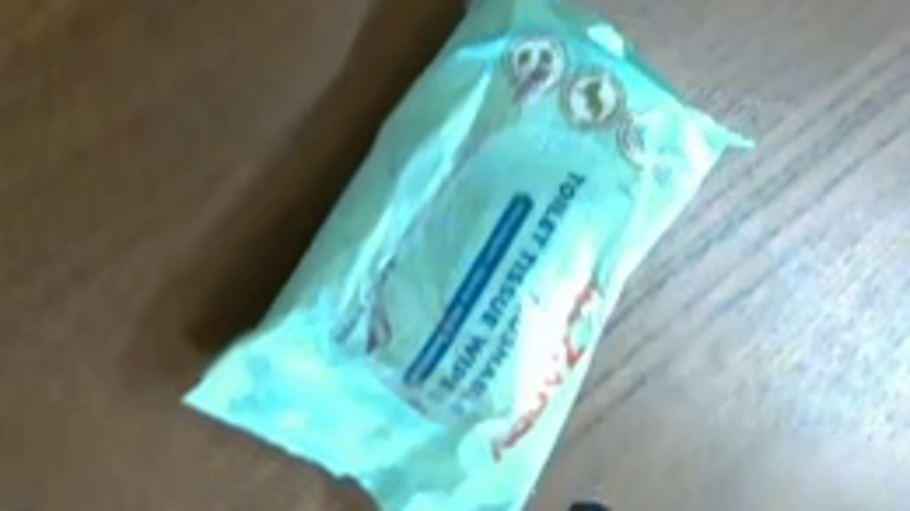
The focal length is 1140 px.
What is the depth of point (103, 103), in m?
0.24
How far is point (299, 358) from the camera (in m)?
0.25
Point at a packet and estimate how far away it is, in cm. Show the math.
Pixel: (404, 376)
Endpoints: (343, 473), (630, 54)
Size in pixels = sqrt((630 - 343)**2 + (473 - 54)**2) = 508 px
Actual size ~ 11.7 cm
Depth = focal length * actual size / size in pixels = 1140 * 11.7 / 508 = 26.3 cm
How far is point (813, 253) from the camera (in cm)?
33.0
